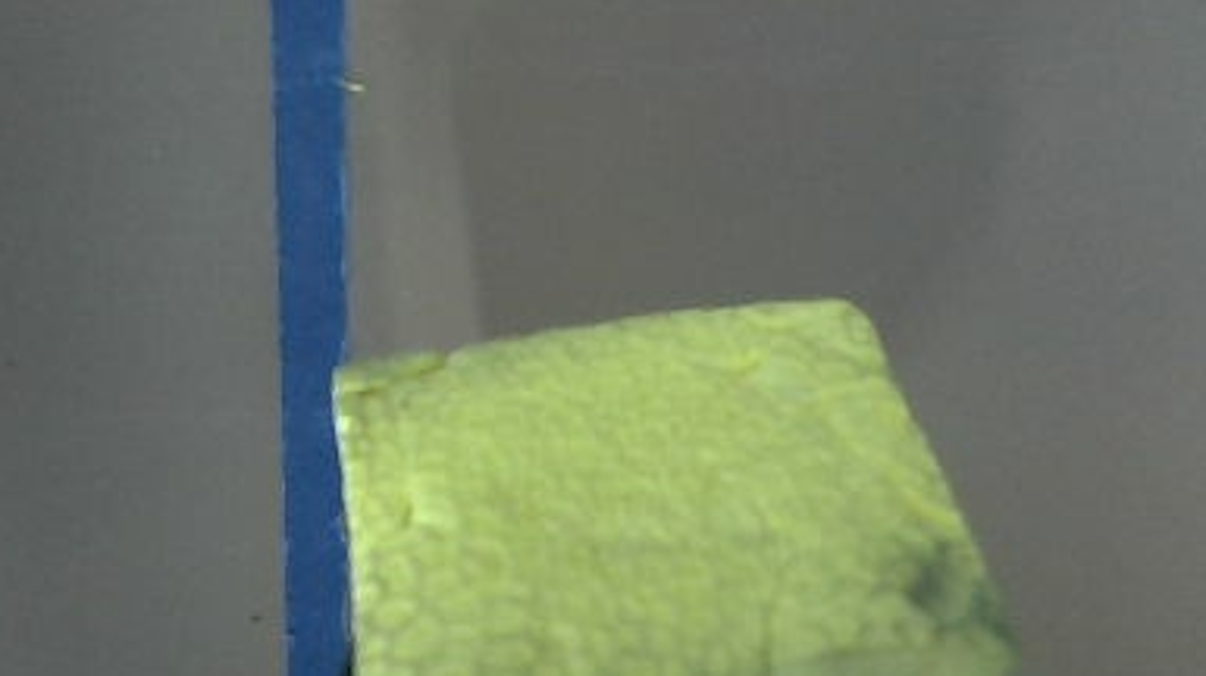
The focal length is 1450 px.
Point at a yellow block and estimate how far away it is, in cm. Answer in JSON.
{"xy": [684, 640], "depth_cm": 11.8}
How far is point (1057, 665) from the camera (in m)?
0.279
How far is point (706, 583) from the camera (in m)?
0.123
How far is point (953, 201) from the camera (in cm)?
23.1
